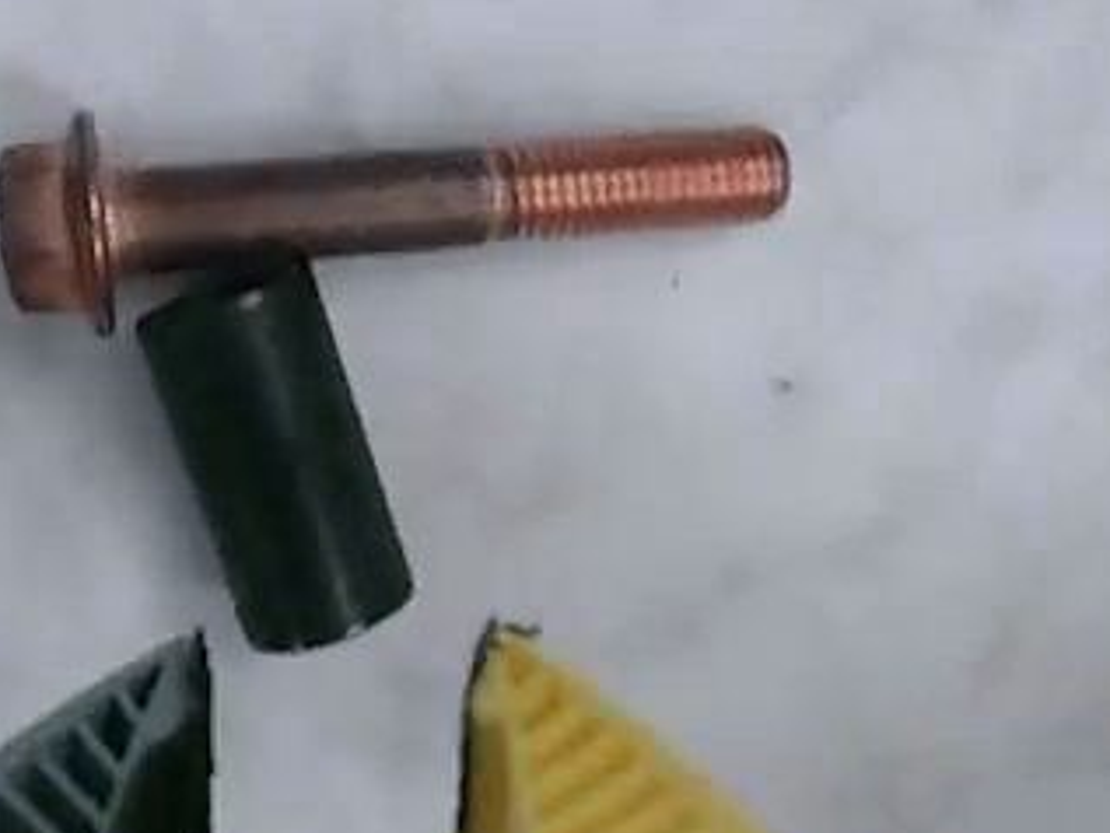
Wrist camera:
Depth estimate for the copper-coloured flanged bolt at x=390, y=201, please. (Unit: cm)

14.8 centimeters

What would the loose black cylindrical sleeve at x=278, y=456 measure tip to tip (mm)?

38 millimeters

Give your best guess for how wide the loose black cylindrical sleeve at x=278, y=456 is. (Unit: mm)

17 millimeters

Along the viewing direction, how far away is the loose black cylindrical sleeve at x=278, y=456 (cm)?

14.8 centimeters

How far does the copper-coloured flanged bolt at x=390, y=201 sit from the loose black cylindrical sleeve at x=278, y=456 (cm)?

2.6 centimeters

